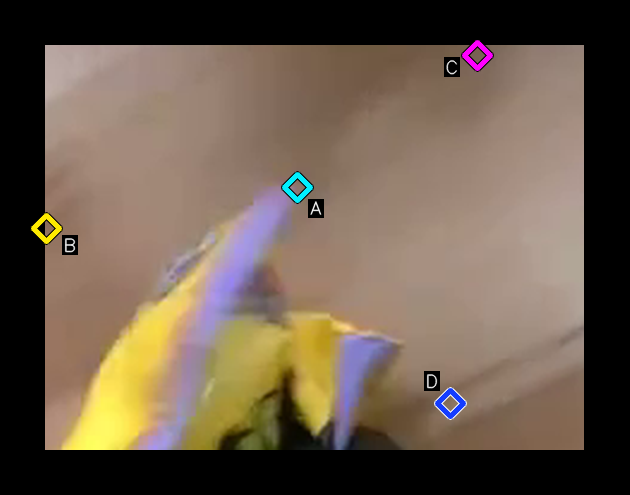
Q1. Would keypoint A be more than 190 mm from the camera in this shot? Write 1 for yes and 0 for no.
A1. 0

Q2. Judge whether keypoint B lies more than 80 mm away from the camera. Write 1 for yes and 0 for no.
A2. 1

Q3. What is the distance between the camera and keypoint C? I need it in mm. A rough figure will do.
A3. About 113 mm

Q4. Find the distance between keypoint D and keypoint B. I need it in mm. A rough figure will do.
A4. About 69 mm

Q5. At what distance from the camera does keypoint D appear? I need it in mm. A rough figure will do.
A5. About 111 mm

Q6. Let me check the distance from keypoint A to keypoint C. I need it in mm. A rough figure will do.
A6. About 31 mm

